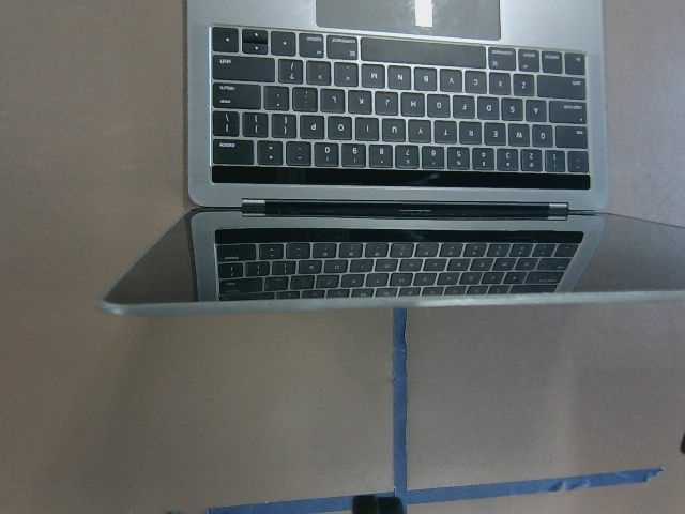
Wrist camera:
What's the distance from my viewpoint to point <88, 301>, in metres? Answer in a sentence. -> The z-distance from the camera to point <88, 301> is 0.317m.
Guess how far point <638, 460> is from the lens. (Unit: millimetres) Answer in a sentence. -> Point <638, 460> lies at roughly 385mm from the camera.
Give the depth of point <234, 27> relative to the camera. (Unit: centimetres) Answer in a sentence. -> The camera is separated from point <234, 27> by 33.0cm.
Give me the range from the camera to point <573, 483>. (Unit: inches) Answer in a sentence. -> Looking through the camera, point <573, 483> is about 14.7in away.
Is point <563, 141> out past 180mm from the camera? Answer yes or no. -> Yes.
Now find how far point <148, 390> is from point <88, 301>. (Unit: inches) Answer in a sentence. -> The Euclidean distance from point <88, 301> to point <148, 390> measures 2.7in.
